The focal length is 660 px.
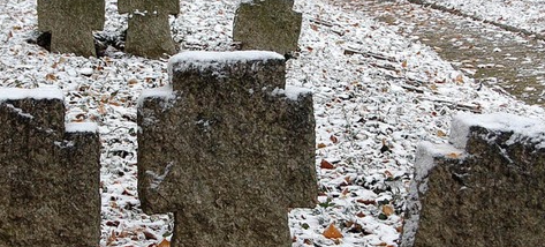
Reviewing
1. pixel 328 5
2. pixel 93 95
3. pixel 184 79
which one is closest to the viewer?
pixel 184 79

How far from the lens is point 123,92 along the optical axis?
639cm

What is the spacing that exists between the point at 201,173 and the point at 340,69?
5.12 m

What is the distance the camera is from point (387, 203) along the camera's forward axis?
14.8 ft

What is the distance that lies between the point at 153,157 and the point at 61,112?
0.42 m

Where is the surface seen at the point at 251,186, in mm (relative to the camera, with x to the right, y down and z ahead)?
(-93, 279, 2927)

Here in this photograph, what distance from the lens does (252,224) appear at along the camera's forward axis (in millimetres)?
2973

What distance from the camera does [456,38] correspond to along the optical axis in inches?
426

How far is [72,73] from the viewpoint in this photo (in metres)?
6.85

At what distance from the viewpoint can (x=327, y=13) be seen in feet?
38.8

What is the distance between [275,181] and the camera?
9.61 ft

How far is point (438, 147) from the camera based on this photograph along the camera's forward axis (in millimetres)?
2940

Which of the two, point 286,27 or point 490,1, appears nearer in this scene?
point 286,27

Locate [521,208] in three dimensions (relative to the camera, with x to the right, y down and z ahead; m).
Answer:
(1.08, 0.37, 2.88)

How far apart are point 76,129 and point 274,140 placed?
0.84 meters

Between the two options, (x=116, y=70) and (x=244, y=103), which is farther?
(x=116, y=70)

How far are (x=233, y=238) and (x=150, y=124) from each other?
0.65 metres

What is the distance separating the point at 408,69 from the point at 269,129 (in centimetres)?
571

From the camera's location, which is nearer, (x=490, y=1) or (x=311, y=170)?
(x=311, y=170)

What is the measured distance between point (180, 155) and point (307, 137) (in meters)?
0.56

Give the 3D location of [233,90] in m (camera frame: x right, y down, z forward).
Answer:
(-0.17, -0.14, 2.79)

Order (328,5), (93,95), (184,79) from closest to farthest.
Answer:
(184,79), (93,95), (328,5)

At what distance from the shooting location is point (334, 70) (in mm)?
7739
